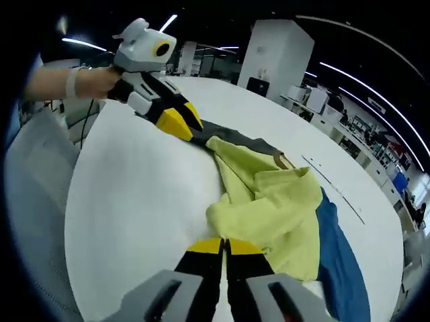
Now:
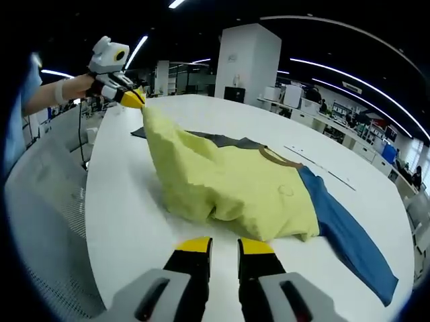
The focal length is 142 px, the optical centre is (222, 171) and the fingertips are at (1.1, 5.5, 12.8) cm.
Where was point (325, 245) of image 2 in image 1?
[318, 291]
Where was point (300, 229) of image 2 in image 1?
[298, 273]
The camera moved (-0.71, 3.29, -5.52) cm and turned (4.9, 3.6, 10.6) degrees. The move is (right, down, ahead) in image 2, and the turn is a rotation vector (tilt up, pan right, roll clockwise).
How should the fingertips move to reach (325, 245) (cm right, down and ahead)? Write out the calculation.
Same point in image 1: (318, 291)
Lens distortion: too large to triangulate
Depth by eye ~ 15.9 cm
Right of the camera ~ 16.5 cm
Down from the camera ~ 12.0 cm
From the fingertips = (right, down, depth) - fingertips = (16.5, 12.0, 15.9) - (1.1, 5.5, 12.8) = (15.4, 6.5, 3.1) cm
Between the fingers? no
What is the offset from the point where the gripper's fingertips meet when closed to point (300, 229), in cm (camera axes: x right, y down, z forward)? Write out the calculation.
Same point in image 1: (298, 273)
Lens distortion: too large to triangulate
Depth by eye ~ 17.5 cm
Right of the camera ~ 11.6 cm
Down from the camera ~ 8.6 cm
From the fingertips = (right, down, depth) - fingertips = (11.6, 8.6, 17.5) - (1.1, 5.5, 12.8) = (10.5, 3.1, 4.7) cm
Between the fingers? no
